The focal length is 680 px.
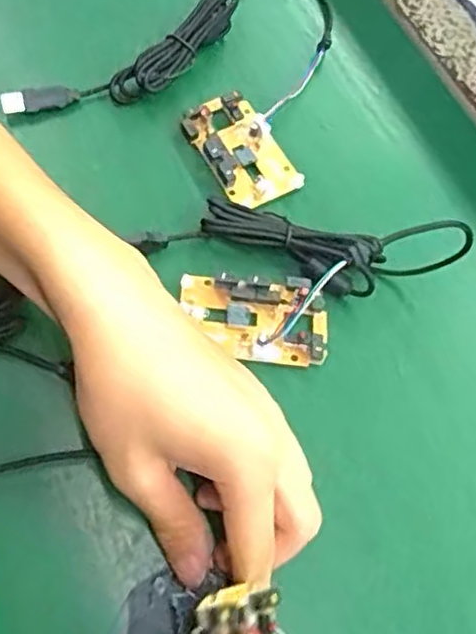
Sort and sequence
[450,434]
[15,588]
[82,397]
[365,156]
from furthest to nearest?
[365,156] → [450,434] → [15,588] → [82,397]

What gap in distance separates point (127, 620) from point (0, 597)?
0.057m

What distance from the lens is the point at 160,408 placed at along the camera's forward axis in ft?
0.896

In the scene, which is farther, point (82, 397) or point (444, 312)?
point (444, 312)

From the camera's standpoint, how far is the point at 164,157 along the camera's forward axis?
40.3cm

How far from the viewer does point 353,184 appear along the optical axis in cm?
41.4

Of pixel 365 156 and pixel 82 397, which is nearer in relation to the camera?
pixel 82 397

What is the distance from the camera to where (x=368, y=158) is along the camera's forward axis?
1.390ft

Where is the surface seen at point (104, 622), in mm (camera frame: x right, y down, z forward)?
(-60, 130, 312)

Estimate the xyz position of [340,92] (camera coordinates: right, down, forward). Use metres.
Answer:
(0.067, -0.151, 0.443)

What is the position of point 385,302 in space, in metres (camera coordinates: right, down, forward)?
(0.080, -0.011, 0.390)

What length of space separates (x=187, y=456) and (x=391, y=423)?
0.446 ft

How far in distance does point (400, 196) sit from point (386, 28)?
0.454 ft

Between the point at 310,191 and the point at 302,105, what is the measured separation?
0.224 ft

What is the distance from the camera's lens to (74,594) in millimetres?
314

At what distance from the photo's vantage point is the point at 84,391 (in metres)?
0.282

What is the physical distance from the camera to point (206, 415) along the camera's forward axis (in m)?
0.277

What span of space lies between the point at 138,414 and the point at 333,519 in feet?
0.416

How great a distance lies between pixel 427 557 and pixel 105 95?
1.012ft

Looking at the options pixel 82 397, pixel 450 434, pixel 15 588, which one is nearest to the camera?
pixel 82 397

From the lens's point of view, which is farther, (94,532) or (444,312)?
(444,312)

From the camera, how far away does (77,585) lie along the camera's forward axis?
1.035 ft

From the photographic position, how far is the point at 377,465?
362 mm
